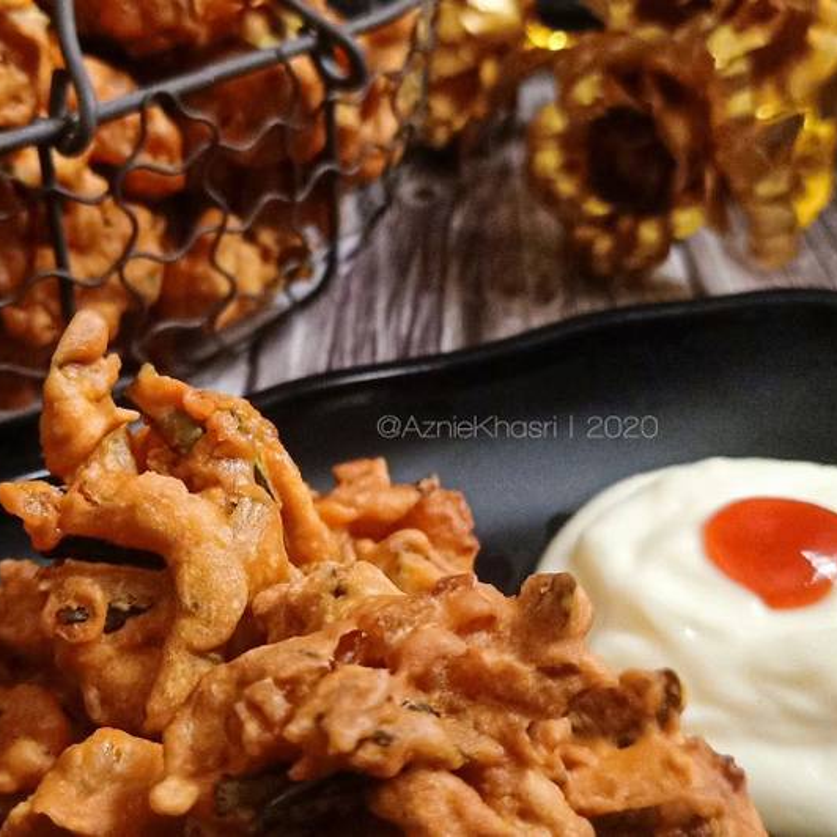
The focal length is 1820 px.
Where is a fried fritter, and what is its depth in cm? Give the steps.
Pixel: (159, 497)
Edge pixels: (65, 334), (232, 636)
Span in pixels = √((232 - 65)² + (636 - 334)²) = 345 px
True span ≈ 5.4 cm
Distance = focal length · true span / span in pixels = 1820 · 5.4 / 345 = 28.5 cm
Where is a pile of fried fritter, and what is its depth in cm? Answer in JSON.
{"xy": [279, 652], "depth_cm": 25.3}
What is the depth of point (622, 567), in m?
0.340
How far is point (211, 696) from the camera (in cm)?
25.5
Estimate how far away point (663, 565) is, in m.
0.338
